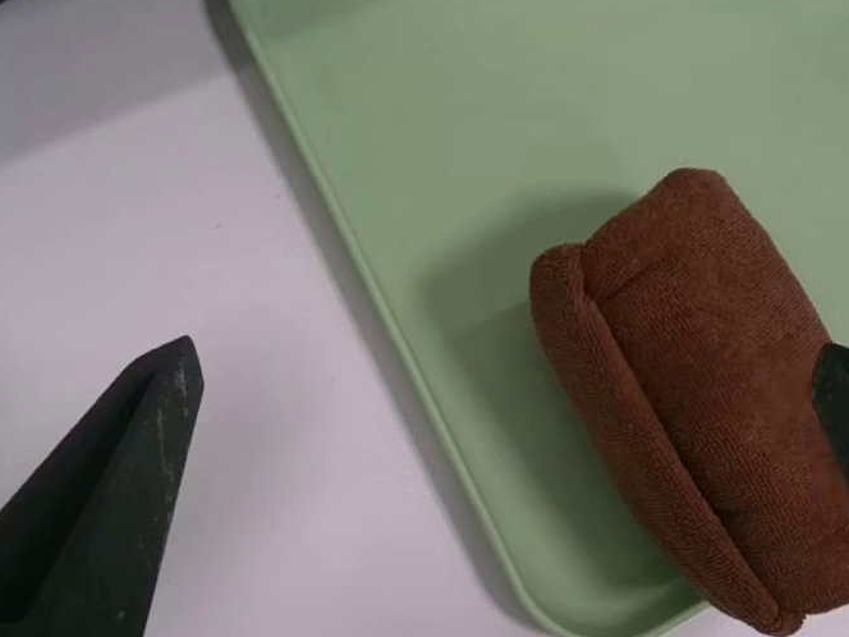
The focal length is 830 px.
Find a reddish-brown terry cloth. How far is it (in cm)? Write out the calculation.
Pixel: (679, 329)
Edge pixels: (617, 215), (829, 609)
Apparent size = sqrt((829 - 617)**2 + (609 - 215)**2) = 447 px
Real size ~ 12.0 cm
Depth = focal length * real size / apparent size = 830 * 12.0 / 447 = 22.3 cm
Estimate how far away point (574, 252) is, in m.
0.22
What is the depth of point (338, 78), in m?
0.28
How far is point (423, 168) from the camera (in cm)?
27.8
